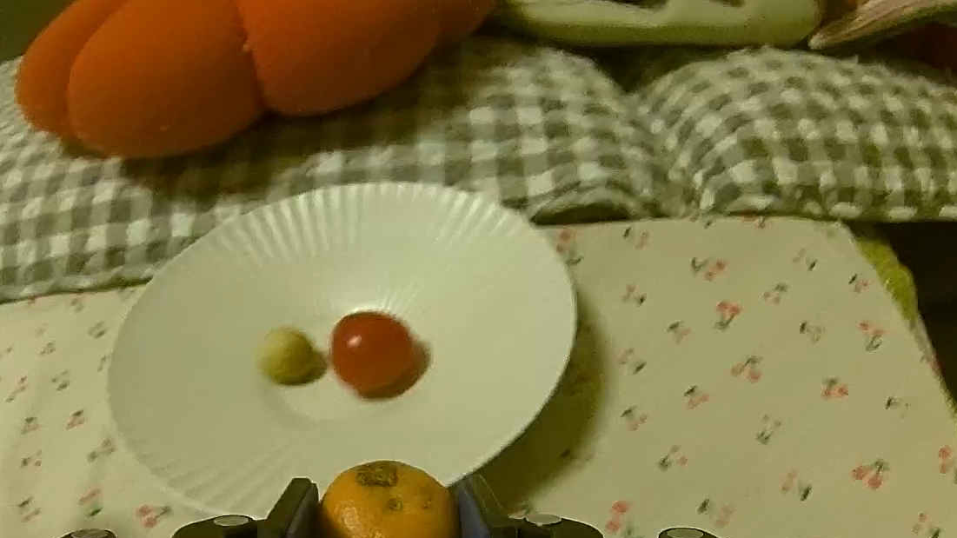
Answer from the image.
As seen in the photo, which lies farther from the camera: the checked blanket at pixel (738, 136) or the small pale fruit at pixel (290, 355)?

checked blanket

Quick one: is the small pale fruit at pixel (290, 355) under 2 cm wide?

No

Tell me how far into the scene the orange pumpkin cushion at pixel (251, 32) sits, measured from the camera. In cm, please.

34.4

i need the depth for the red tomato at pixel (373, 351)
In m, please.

0.286

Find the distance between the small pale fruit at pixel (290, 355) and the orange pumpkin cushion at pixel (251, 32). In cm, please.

19.3

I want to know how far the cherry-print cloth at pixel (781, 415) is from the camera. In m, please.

0.249

